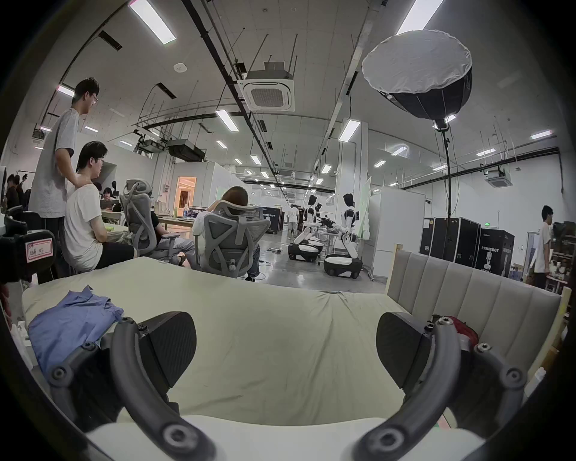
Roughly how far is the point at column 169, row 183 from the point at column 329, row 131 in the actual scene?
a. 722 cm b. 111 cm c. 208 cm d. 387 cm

a

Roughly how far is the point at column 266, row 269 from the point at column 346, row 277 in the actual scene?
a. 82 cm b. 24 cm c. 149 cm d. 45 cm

c

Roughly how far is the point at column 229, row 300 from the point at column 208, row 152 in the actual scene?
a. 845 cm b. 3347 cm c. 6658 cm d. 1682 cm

a

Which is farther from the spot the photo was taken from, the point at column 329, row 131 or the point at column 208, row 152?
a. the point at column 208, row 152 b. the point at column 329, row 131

a

